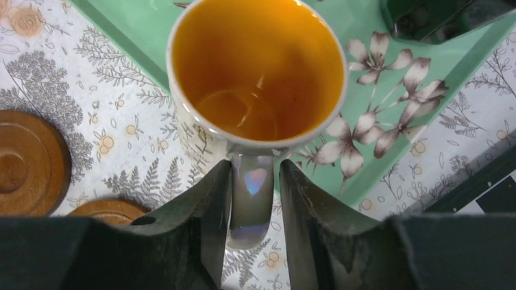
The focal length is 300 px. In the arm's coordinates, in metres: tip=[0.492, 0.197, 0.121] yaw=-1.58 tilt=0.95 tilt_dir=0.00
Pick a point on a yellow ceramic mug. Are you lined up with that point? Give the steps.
Yellow ceramic mug: pixel (257, 72)
Going straight down, the gripper lands at: (255, 165)
Gap right in the image ≈ 0.000 m
Gap up in the image ≈ 0.060 m
Image right, in the arm's axes = (cos(yaw), sin(yaw)) = (cos(-1.58), sin(-1.58)) = (-0.009, -1.000)
Image up, in the arm's axes = (-sin(yaw), cos(yaw)) = (1.000, -0.009)
Move = gap right · image right + gap up · image up = 0.000 · (-0.009, -1.000) + 0.060 · (1.000, -0.009) = (0.060, -0.001) m
New position = tip + move = (0.492, 0.197) + (0.060, -0.001) = (0.552, 0.196) m
Distance to move = √(0.060² + (-0.001)²) = 0.060 m
Lined up (within 0.02 m)? 0.060 ≥ 0.02, so no
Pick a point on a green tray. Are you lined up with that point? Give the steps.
Green tray: pixel (129, 2)
Going straight down, the gripper lands at: (255, 165)
Gap right in the image ≈ -0.119 m
Gap up in the image ≈ 0.146 m
Image right, in the arm's axes = (cos(yaw), sin(yaw)) = (cos(-1.58), sin(-1.58)) = (-0.009, -1.000)
Image up, in the arm's axes = (-sin(yaw), cos(yaw)) = (1.000, -0.009)
Move = gap right · image right + gap up · image up = -0.119 · (-0.009, -1.000) + 0.146 · (1.000, -0.009) = (0.147, 0.118) m
New position = tip + move = (0.492, 0.197) + (0.147, 0.118) = (0.639, 0.315) m
Distance to move = √(0.147² + 0.118²) = 0.189 m
Lined up (within 0.02 m)? 0.189 ≥ 0.02, so no
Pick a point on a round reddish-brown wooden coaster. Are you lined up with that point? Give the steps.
Round reddish-brown wooden coaster: pixel (17, 154)
Going straight down, the gripper lands at: (255, 165)
Gap right in the image ≈ -0.219 m
Gap up in the image ≈ 0.006 m
Image right, in the arm's axes = (cos(yaw), sin(yaw)) = (cos(-1.58), sin(-1.58)) = (-0.009, -1.000)
Image up, in the arm's axes = (-sin(yaw), cos(yaw)) = (1.000, -0.009)
Move = gap right · image right + gap up · image up = -0.219 · (-0.009, -1.000) + 0.006 · (1.000, -0.009) = (0.008, 0.219) m
New position = tip + move = (0.492, 0.197) + (0.008, 0.219) = (0.500, 0.416) m
Distance to move = √(0.008² + 0.219²) = 0.219 m
Lined up (within 0.02 m)? 0.219 ≥ 0.02, so no
